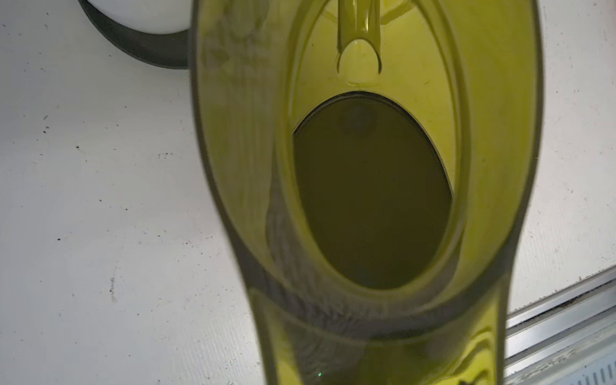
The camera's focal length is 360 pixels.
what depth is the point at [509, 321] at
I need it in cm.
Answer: 36.4 cm
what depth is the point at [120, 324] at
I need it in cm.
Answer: 32.2 cm
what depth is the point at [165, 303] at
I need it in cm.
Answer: 32.4 cm
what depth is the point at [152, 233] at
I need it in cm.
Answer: 32.0 cm
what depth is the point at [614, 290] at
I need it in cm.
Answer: 37.5 cm
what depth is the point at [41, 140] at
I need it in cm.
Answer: 30.9 cm
